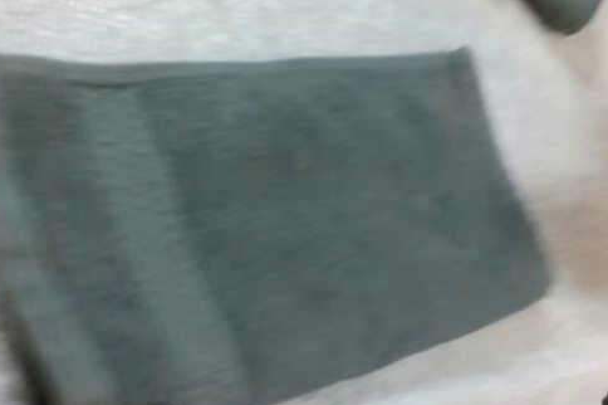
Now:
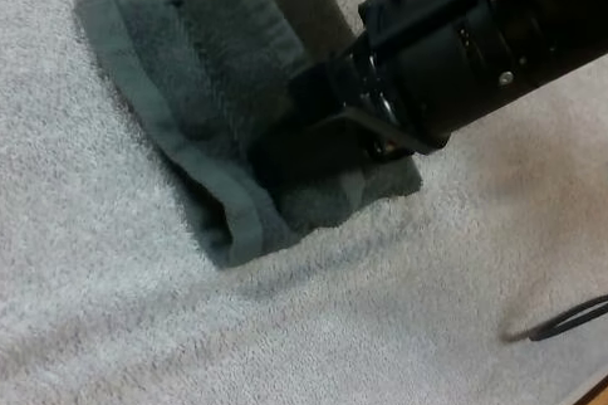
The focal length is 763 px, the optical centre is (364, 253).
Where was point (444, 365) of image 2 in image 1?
out of view
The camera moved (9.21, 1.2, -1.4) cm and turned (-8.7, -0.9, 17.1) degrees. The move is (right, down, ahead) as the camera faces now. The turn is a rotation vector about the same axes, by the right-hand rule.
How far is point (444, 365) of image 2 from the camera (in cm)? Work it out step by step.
Match in image 1: out of view, so can't triangulate
Depth by eye ≈ 44.4 cm
